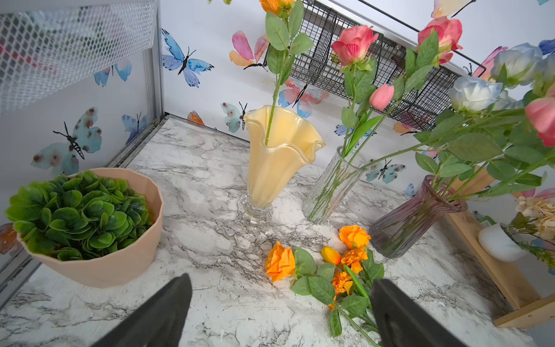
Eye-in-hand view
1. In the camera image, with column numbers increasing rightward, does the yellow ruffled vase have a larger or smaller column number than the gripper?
Larger
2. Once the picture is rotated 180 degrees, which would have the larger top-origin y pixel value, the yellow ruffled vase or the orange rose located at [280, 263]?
The yellow ruffled vase
